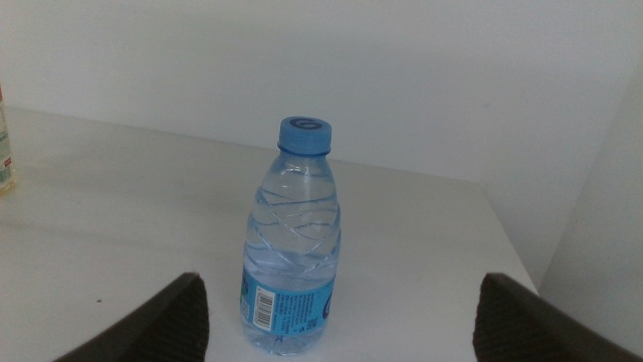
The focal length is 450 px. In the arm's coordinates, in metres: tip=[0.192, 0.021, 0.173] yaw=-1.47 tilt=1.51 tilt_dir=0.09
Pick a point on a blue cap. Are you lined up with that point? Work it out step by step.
Blue cap: pixel (304, 132)
Going straight down, the gripper lands: below the image
Offset right in the image ~ -0.016 m
Offset up in the image ~ 0.160 m
Image right, in the arm's axes = (cos(yaw), sin(yaw)) = (cos(-1.47), sin(-1.47)) = (0.101, -0.995)
Image up, in the arm's axes = (-sin(yaw), cos(yaw)) = (0.995, 0.101)
Move = offset right * image right + offset up * image up = -0.016 * (0.101, -0.995) + 0.160 * (0.995, 0.101) = (0.158, 0.032) m
Goal = tip + move = (0.192, 0.021) + (0.158, 0.032) = (0.350, 0.053) m
Length of the move = sqrt(0.158**2 + 0.032**2) = 0.161 m
Lined up (within 0.02 m)? 0.161 >= 0.02, so no
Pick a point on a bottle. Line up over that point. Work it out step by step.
Bottle: pixel (293, 236)
Going straight down, the gripper lands: below the image
Offset right in the image ~ -0.014 m
Offset up in the image ~ 0.143 m
Image right, in the arm's axes = (cos(yaw), sin(yaw)) = (cos(-1.47), sin(-1.47)) = (0.101, -0.995)
Image up, in the arm's axes = (-sin(yaw), cos(yaw)) = (0.995, 0.101)
Move = offset right * image right + offset up * image up = -0.014 * (0.101, -0.995) + 0.143 * (0.995, 0.101) = (0.141, 0.028) m
Goal = tip + move = (0.192, 0.021) + (0.141, 0.028) = (0.333, 0.049) m
Length of the move = sqrt(0.141**2 + 0.028**2) = 0.144 m
Lined up to begin with (within 0.02 m)? 0.144 >= 0.02, so no
